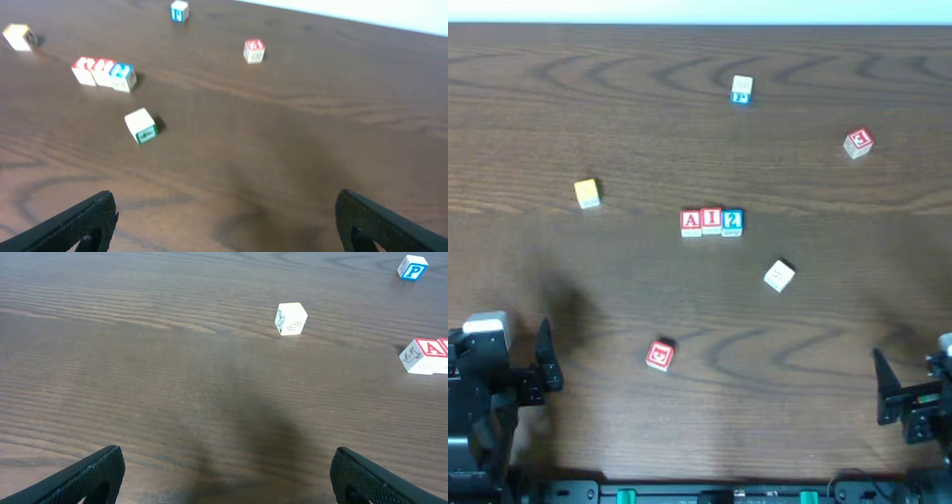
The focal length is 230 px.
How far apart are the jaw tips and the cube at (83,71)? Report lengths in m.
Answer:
roughly 0.357 meters
